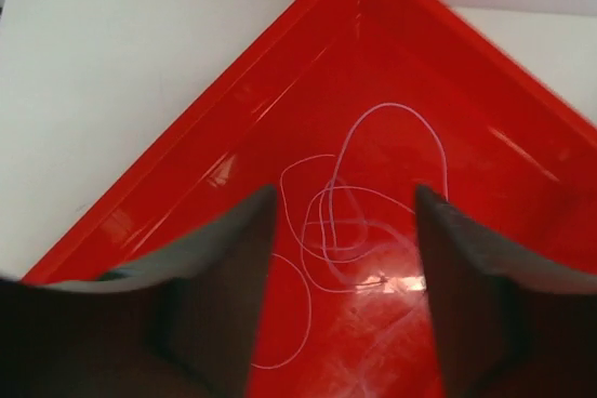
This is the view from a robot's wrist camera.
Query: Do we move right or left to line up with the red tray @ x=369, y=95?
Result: right
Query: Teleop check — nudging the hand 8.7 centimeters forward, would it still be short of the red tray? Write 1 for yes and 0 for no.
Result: 1
